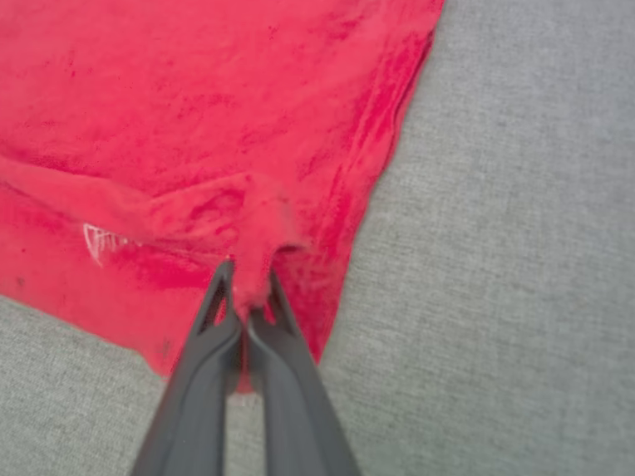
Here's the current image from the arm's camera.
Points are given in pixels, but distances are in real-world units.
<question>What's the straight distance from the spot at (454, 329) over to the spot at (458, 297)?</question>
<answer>1.2 centimetres.</answer>
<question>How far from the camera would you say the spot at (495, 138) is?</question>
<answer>18.7 centimetres.</answer>
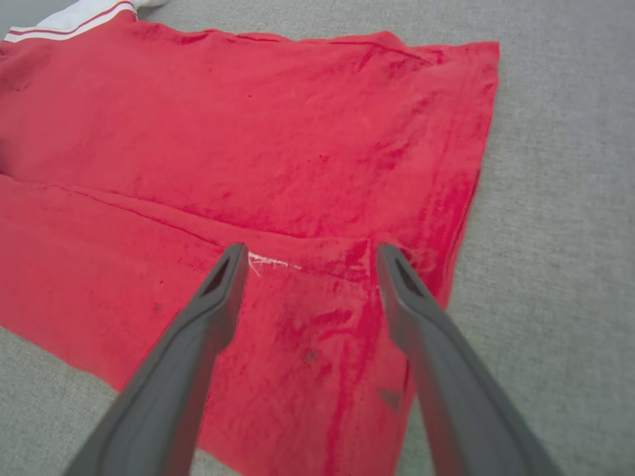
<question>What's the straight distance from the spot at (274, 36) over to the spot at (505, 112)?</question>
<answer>16.4 centimetres.</answer>
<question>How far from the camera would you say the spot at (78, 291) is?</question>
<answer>16.1 centimetres.</answer>
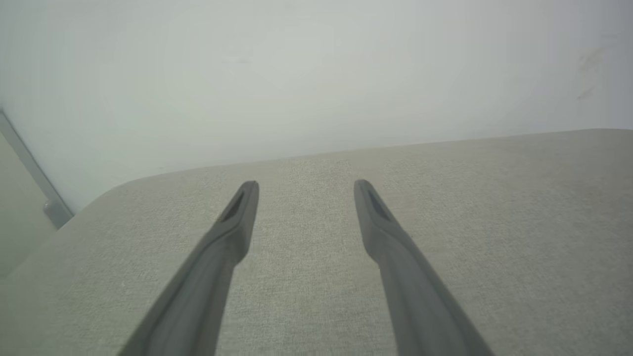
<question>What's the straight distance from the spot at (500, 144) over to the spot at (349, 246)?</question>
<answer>36.2 centimetres.</answer>
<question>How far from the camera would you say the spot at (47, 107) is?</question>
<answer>55.1 centimetres.</answer>
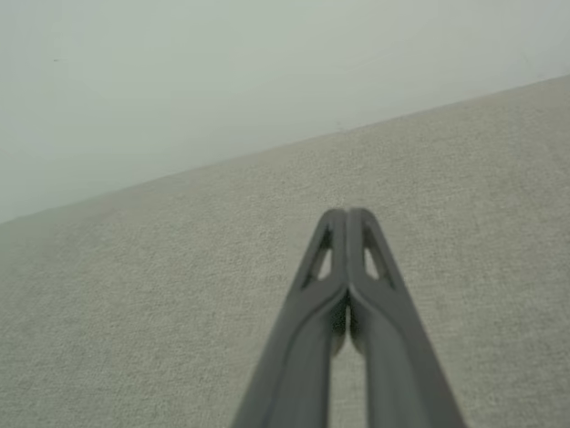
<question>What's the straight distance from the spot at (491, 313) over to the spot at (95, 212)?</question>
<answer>45.9 centimetres.</answer>
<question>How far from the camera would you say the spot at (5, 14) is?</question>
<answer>68.4 centimetres.</answer>
